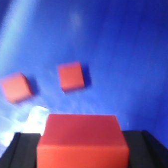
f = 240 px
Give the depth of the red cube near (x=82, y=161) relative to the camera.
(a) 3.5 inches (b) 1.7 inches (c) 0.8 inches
(a) 3.5 inches
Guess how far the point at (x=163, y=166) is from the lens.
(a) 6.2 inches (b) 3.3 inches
(b) 3.3 inches
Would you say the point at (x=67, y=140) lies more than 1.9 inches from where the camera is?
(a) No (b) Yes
(b) Yes
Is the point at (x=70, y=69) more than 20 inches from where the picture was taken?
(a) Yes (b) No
(b) No
